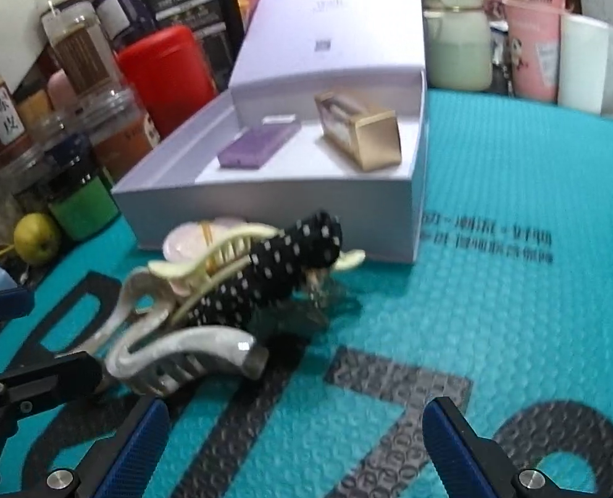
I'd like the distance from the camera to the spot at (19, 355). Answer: 232 millimetres
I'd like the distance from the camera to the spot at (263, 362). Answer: 178 millimetres
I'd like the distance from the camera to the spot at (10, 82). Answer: 318 millimetres
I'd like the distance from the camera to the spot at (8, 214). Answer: 355 millimetres
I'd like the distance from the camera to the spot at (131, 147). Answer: 362 millimetres
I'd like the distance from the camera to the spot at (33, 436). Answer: 171 millimetres
